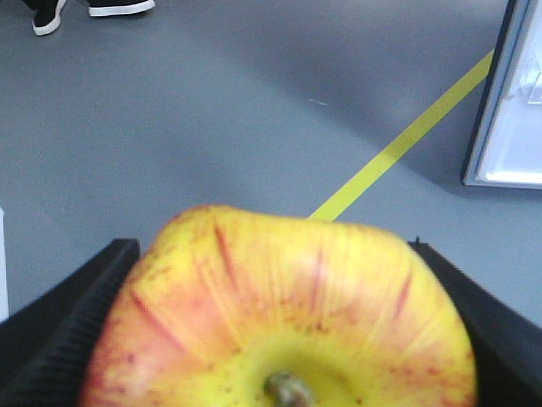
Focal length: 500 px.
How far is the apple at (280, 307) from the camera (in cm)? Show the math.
Real size ≈ 5.9 cm
Edge pixels: (112, 307), (453, 307)
Size in the image = 453 - 112 = 341 px
Distance from the camera = focal length × real size / size in the image = 500 × 5.9 / 341 = 8.7 cm
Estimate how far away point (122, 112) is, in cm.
169.4
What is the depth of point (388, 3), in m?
1.930
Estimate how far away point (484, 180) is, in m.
1.224
